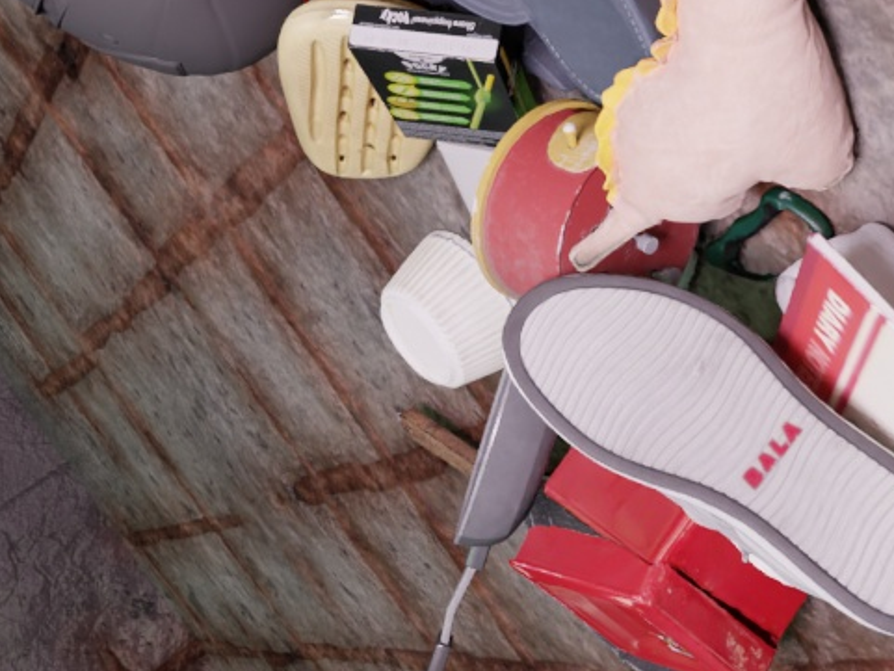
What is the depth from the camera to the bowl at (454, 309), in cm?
124.8
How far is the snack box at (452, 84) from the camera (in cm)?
96.8
